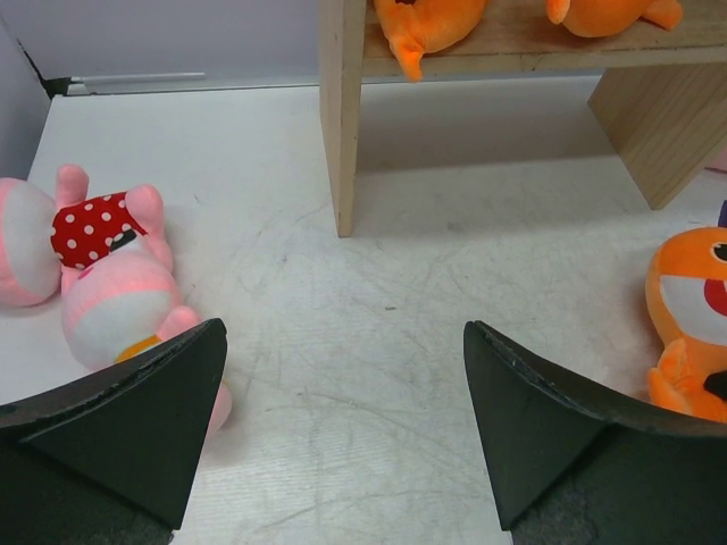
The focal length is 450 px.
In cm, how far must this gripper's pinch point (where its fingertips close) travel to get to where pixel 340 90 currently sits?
24.3

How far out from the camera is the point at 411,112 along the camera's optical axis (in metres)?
0.602

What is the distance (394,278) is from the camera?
1.546ft

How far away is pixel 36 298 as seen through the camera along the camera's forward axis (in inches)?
16.15

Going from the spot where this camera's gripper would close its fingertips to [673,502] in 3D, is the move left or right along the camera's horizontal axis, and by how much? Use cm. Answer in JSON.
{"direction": "right", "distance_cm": 4.3}

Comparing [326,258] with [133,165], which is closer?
[326,258]

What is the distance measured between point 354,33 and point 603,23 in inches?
6.86

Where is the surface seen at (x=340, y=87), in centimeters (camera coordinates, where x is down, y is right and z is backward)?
(-14.2, -1.6, -33.3)

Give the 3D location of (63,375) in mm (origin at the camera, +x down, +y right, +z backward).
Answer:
(88, -270, -400)

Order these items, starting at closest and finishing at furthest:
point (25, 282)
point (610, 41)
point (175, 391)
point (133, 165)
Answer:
1. point (175, 391)
2. point (610, 41)
3. point (25, 282)
4. point (133, 165)

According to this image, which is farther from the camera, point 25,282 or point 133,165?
point 133,165

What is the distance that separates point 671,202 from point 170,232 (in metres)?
0.597

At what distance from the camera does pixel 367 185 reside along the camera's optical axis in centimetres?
53.3

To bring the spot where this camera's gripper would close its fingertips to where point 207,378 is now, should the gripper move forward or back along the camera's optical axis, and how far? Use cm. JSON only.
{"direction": "back", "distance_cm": 1.8}

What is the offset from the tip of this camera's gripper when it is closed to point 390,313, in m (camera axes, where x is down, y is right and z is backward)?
(0.019, 0.034, -0.300)

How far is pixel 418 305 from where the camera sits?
1.496ft

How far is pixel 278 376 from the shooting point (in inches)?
16.20

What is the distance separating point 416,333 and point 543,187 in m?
0.260

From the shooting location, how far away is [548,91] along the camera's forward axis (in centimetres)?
64.3

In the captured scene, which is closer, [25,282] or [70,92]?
[25,282]

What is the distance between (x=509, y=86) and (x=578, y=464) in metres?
0.672

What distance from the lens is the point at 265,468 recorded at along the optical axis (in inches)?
14.61

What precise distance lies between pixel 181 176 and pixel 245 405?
11.36 inches

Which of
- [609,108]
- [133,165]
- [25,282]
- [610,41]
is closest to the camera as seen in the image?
[610,41]

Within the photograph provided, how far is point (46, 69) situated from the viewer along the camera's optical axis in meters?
0.596

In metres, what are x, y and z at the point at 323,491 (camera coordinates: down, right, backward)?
(0.175, -0.031, -0.365)

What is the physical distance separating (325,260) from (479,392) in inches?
14.16
